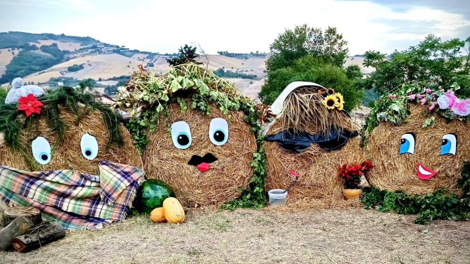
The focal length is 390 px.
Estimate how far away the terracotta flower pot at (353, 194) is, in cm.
682.8
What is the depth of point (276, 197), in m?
6.570
